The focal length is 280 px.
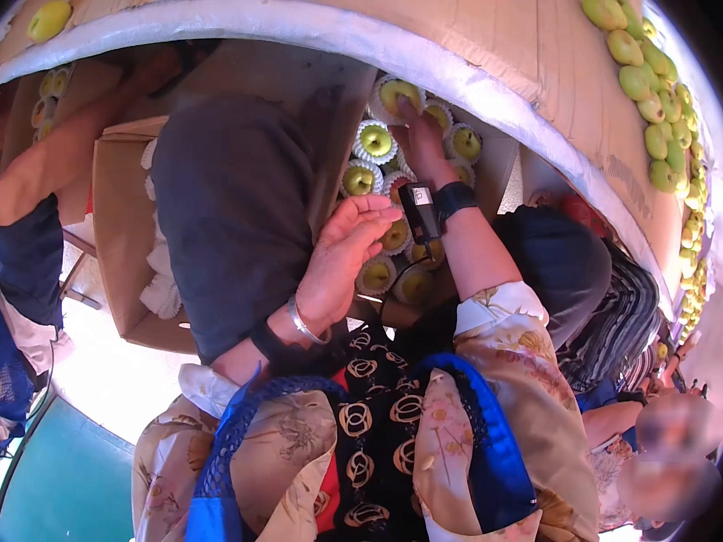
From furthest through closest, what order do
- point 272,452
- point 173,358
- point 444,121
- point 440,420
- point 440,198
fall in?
point 173,358
point 444,121
point 440,198
point 440,420
point 272,452

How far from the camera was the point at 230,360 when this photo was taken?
226 mm

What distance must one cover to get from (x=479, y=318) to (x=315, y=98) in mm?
522

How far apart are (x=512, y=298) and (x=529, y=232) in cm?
11.8

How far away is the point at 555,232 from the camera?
27.9cm

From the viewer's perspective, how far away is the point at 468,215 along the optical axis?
29.6 cm

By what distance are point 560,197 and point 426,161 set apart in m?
0.633

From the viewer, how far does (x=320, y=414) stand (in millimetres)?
198

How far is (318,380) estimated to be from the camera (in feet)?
0.673

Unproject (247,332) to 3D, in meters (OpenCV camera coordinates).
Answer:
(-0.099, 0.054, 0.225)

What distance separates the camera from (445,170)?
0.315 m

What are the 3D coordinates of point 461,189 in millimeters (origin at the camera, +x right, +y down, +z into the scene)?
(118, -95, 302)

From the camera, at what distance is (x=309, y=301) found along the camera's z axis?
217 mm

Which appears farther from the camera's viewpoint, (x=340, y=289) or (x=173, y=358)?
(x=173, y=358)

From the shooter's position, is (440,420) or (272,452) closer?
(272,452)

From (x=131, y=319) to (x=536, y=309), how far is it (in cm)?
67.1

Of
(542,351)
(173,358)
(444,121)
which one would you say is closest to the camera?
(542,351)

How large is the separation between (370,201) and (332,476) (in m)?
0.243

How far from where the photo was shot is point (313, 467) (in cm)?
15.2

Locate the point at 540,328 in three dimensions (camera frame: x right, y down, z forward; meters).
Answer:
(0.174, 0.053, 0.224)

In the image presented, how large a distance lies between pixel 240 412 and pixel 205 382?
3.59 inches

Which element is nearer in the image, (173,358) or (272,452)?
(272,452)

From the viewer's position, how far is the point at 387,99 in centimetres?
34.5
